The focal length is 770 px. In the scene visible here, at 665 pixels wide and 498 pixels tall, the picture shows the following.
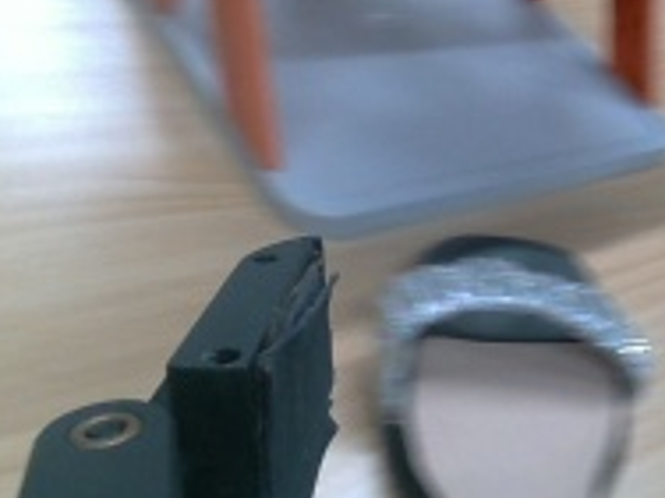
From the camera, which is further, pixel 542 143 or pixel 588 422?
pixel 542 143

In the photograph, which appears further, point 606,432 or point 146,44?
point 146,44

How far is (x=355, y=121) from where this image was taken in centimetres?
34.5

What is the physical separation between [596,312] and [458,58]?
0.674 ft

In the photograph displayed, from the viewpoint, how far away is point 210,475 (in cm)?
8.2

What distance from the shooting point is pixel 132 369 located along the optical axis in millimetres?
243

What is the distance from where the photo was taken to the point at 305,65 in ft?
1.205

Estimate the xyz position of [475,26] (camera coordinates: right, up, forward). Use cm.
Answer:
(8.2, 12.5, 43.5)

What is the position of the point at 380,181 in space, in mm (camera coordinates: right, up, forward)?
(20, 27, 317)

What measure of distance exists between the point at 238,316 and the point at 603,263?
27.0 cm

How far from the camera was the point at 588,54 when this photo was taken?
0.442 metres

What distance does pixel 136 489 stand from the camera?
0.223 ft

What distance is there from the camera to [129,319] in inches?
10.08

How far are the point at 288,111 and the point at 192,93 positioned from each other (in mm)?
41

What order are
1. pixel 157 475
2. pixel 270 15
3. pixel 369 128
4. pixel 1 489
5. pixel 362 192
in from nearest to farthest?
pixel 157 475 < pixel 1 489 < pixel 362 192 < pixel 369 128 < pixel 270 15

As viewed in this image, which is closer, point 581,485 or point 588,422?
point 581,485

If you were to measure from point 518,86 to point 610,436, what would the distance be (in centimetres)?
21.6

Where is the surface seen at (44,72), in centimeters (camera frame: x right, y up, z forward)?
(-11.3, 7.0, 33.6)

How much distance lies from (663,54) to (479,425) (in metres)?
0.364

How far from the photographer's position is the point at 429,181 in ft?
1.063

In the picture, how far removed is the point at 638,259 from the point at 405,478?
0.553 feet

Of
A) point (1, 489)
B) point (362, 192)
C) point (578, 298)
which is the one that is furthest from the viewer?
point (362, 192)

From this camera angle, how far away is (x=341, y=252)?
0.976ft
